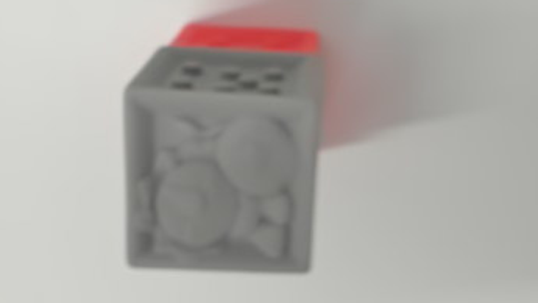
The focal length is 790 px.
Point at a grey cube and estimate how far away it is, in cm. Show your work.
Location: (220, 121)
Edges: (126, 155), (316, 163)
Size in pixels = sqrt((316 - 126)^2 + (163 - 155)^2) = 190 px
Actual size: about 5.2 cm
Depth = focal length * actual size / size in pixels = 790 * 5.2 / 190 = 21.6 cm
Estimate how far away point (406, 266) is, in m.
0.350
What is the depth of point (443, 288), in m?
0.353
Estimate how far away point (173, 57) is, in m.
0.254
